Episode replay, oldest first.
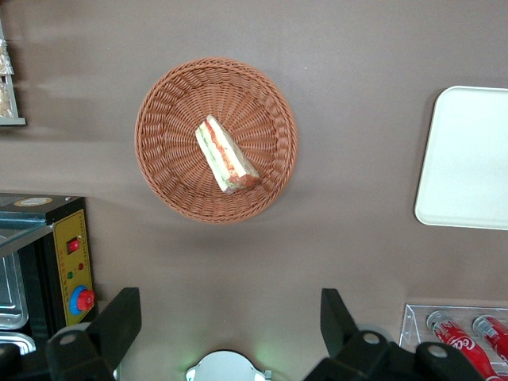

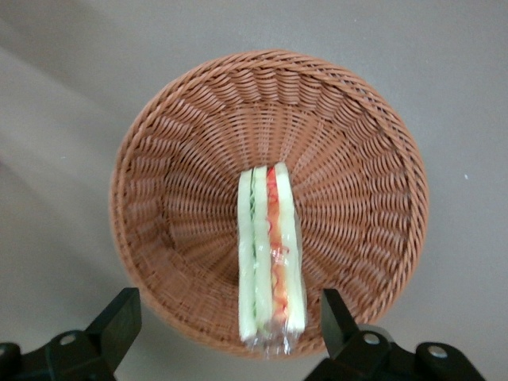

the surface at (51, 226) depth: 35.7 cm
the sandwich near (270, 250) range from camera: 25.1 cm
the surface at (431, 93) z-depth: 30.3 cm
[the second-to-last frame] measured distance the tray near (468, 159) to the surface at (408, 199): 13.2 cm
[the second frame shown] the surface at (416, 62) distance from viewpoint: 29.8 cm
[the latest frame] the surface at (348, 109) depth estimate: 27.4 cm
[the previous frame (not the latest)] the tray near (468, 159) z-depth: 58.5 cm
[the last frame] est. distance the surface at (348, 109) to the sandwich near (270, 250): 14.2 cm
